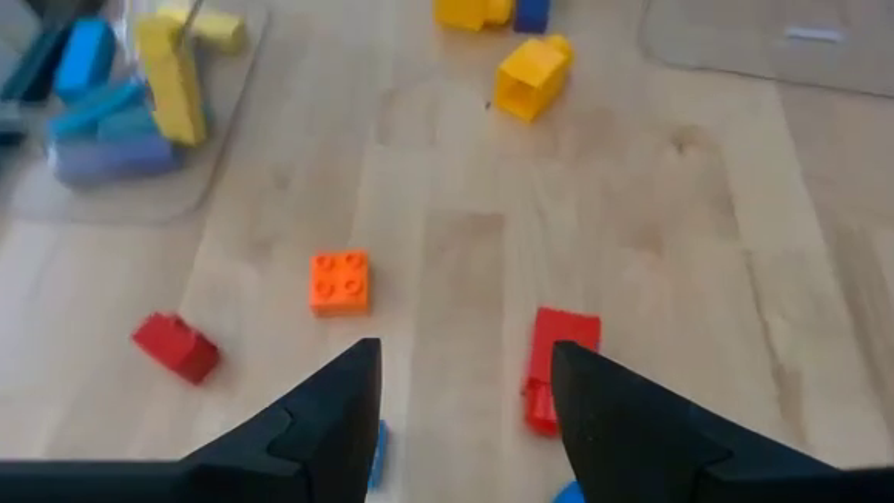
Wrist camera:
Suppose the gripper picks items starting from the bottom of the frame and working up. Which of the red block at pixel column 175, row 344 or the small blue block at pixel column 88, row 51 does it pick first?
the red block
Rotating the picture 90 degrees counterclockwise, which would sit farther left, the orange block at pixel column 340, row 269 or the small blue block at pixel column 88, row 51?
the small blue block
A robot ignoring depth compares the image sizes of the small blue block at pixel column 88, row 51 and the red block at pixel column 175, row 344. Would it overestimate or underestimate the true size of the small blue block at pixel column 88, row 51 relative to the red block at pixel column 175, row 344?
underestimate
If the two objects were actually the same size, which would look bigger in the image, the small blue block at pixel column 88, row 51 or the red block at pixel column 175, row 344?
the red block
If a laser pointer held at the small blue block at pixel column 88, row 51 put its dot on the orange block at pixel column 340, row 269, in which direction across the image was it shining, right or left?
right
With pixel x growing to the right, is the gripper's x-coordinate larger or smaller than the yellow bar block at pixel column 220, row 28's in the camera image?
larger
